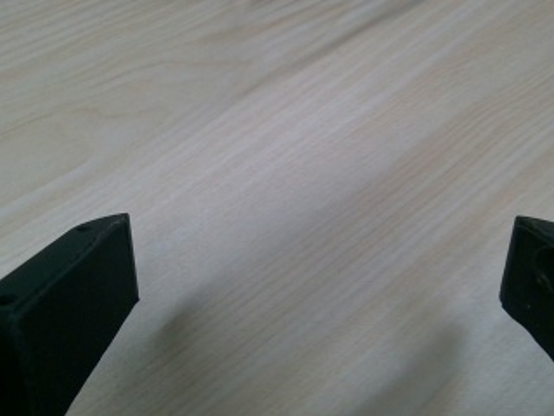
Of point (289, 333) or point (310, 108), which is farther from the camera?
point (310, 108)

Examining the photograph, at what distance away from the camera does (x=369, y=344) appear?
0.350ft

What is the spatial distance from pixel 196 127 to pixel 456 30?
0.407ft

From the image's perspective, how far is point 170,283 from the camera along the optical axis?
11.5 cm

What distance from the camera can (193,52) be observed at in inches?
6.29

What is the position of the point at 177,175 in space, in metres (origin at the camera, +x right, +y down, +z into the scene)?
(-0.035, -0.011, 0.132)

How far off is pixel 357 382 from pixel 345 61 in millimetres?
123

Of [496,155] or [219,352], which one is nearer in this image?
[219,352]

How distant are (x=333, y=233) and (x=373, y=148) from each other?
0.038m

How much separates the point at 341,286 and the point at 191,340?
47 mm

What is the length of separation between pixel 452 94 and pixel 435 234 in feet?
0.209

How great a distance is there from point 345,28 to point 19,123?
0.454 ft

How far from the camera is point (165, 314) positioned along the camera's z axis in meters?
0.111

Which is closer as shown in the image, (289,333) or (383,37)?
(289,333)

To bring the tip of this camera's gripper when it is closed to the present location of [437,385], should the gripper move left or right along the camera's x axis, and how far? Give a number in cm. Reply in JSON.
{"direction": "right", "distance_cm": 3.2}

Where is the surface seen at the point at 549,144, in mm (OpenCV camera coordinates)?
(102, -24, 138)

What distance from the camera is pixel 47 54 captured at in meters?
0.159

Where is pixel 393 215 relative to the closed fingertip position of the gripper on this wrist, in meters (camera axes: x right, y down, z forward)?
(0.027, -0.005, 0.011)

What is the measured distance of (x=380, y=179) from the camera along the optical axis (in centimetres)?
13.1

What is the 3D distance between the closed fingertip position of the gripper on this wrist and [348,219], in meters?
0.017

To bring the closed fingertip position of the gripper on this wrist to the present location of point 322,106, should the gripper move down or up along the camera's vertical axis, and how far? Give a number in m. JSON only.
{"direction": "up", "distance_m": 0.047}

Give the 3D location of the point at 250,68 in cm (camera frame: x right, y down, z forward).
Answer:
(-1.1, -5.8, 15.5)

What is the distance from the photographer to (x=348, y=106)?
0.480ft

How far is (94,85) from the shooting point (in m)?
0.151

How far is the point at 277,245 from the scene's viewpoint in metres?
0.120

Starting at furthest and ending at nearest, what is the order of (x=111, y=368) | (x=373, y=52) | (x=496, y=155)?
(x=373, y=52) > (x=496, y=155) > (x=111, y=368)

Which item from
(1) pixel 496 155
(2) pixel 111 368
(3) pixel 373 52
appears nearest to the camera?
(2) pixel 111 368
